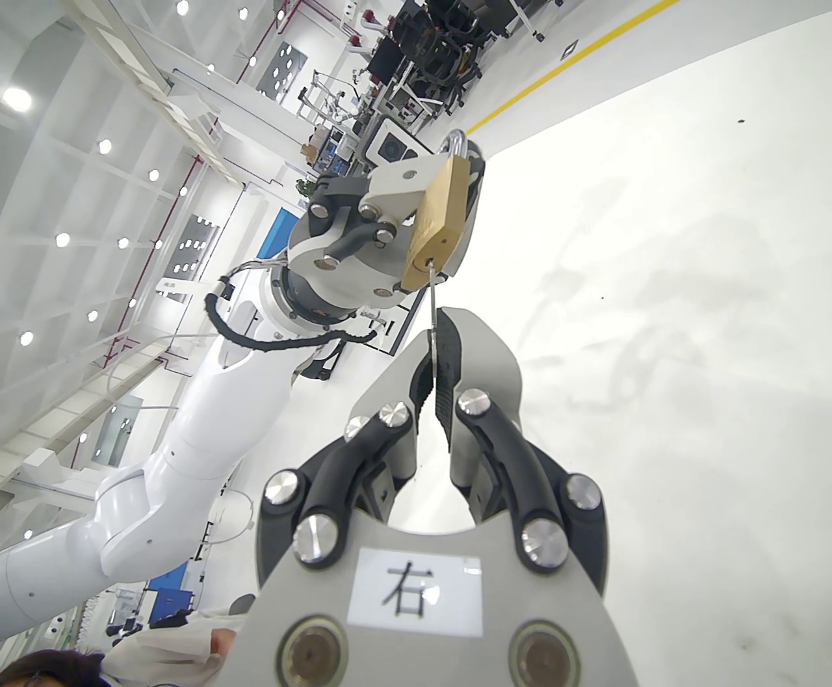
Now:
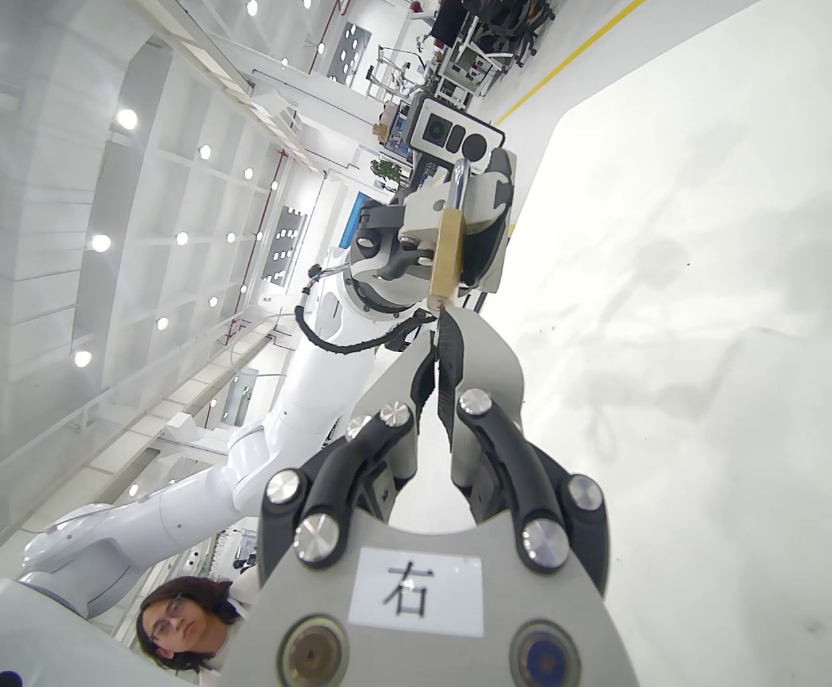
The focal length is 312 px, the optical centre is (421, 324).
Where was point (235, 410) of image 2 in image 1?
[110, 446]
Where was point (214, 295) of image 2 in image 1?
[94, 308]
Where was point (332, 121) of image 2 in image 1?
[257, 136]
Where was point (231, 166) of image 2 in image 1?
[134, 165]
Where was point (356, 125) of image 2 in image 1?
[283, 142]
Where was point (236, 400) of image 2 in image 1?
[113, 434]
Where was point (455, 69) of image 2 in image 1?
[389, 106]
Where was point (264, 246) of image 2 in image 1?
[163, 256]
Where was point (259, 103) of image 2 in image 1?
[176, 103]
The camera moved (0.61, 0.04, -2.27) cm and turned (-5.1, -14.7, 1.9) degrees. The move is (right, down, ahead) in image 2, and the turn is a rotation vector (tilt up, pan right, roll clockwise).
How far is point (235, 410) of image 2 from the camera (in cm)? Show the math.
Match in image 1: (110, 446)
Lens distortion: too large to triangulate
Depth ≈ 571.0 cm
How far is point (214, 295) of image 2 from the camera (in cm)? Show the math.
Match in image 1: (94, 308)
Lens distortion: too large to triangulate
Depth ≈ 532.0 cm
